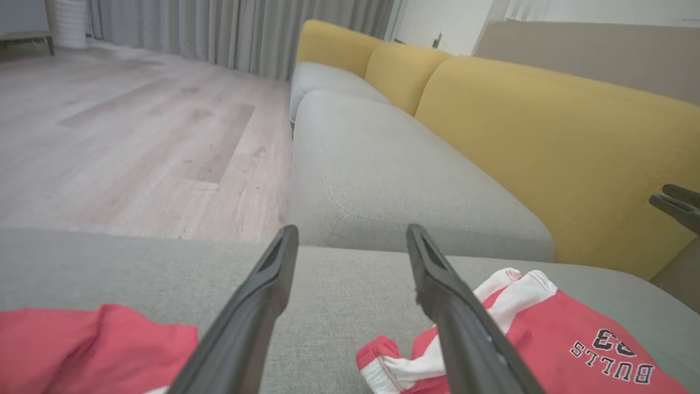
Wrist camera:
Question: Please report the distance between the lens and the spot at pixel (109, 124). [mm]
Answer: It's 1220 mm away.

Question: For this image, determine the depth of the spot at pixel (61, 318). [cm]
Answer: Depth: 14.9 cm.

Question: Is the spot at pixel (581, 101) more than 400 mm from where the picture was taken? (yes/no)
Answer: yes

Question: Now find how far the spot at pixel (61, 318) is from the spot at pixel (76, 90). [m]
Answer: About 1.955 m.

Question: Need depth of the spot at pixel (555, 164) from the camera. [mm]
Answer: About 700 mm.

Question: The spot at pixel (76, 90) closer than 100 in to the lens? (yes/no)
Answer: yes

